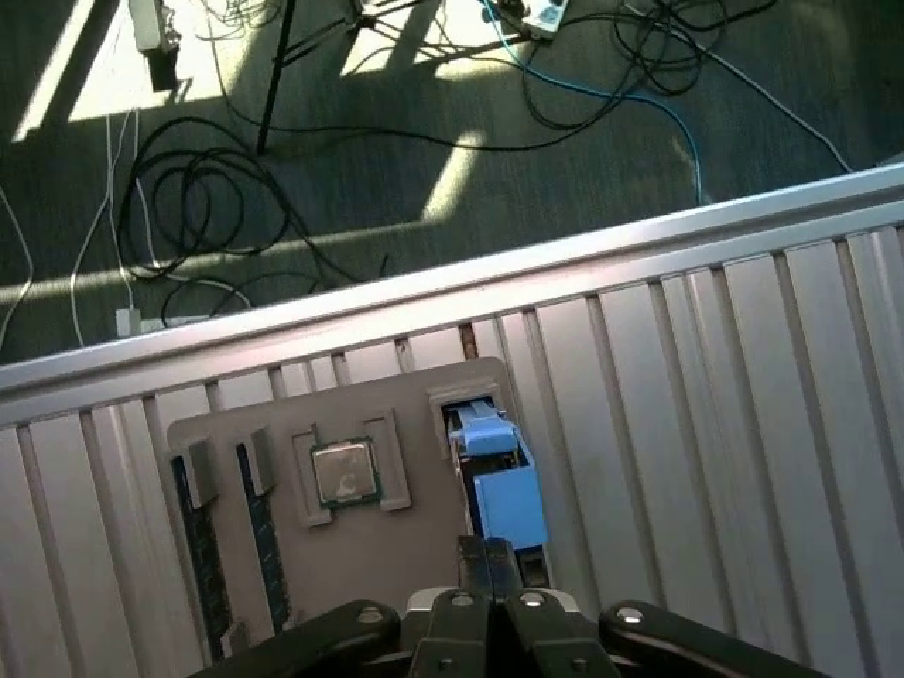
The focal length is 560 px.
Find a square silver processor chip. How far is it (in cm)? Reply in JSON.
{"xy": [343, 465], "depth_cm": 32.1}
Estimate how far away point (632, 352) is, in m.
0.343
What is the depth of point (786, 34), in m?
1.189
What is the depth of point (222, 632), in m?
0.318
